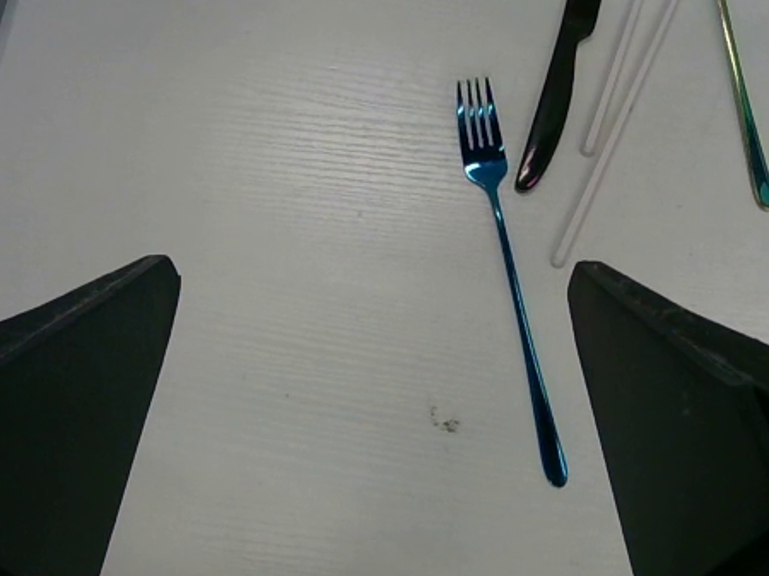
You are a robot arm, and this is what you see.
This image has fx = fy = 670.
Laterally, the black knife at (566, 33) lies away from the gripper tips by 10.2 cm to the right.
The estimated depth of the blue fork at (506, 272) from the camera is 35.5 cm.
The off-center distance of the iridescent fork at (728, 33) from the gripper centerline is 19.6 cm to the right.
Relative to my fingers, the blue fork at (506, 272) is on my right.
